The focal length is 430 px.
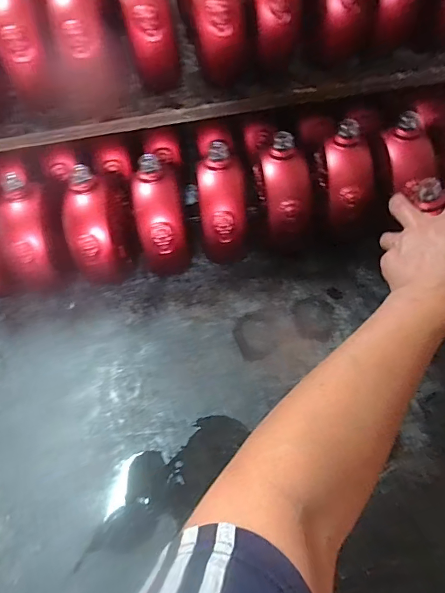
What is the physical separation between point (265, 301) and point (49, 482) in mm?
314

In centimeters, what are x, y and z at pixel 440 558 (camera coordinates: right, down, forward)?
(17.9, 21.5, 35.1)

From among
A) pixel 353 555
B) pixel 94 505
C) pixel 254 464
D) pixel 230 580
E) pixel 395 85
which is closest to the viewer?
pixel 230 580

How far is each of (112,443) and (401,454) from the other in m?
0.287

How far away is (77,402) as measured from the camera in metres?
0.478

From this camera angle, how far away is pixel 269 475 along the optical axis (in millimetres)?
237

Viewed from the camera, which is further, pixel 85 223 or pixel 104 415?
pixel 85 223

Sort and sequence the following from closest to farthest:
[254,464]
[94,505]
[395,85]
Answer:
[254,464] → [94,505] → [395,85]

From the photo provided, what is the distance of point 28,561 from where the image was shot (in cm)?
38.0

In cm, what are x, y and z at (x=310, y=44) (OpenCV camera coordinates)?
(11.2, -32.2, 54.5)

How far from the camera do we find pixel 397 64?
0.565m

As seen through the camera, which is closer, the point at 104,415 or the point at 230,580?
the point at 230,580

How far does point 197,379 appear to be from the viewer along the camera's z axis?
1.598ft

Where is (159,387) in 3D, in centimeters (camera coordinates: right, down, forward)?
(-7.2, 10.3, 48.4)

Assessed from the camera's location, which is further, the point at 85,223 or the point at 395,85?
the point at 395,85

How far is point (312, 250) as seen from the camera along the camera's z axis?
1.833ft

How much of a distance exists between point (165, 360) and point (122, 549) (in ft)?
0.642

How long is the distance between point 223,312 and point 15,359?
0.859 feet

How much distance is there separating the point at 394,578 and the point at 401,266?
259 millimetres

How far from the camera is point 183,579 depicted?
0.631 ft

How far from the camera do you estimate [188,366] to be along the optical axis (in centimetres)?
49.8

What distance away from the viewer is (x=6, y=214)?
51.6cm

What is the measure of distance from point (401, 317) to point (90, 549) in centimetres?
33.5
